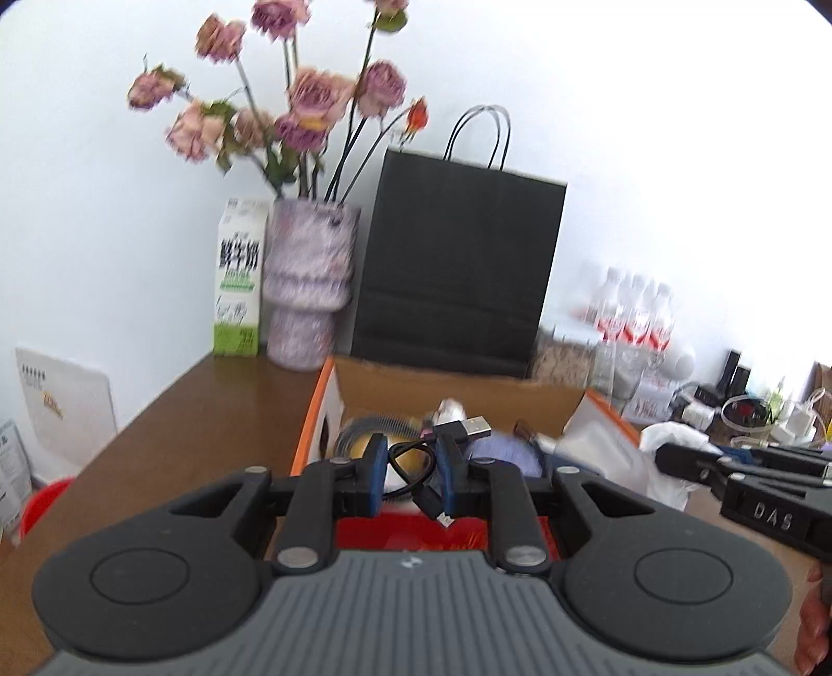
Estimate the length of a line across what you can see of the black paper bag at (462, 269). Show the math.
Physical span ≈ 24.9 cm
Opposite edges: (367, 251), (546, 285)
Apparent span = sqrt((546 - 367)^2 + (285 - 251)^2) = 182 px
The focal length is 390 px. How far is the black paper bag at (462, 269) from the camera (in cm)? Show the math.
Depth = focal length * physical span / apparent span = 390 * 24.9 / 182 = 53.4 cm
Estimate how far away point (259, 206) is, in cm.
51.5
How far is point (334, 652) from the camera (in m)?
0.04
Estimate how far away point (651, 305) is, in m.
0.61
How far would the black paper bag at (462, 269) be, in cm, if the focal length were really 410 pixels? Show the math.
Depth = focal length * physical span / apparent span = 410 * 24.9 / 182 = 56.1 cm
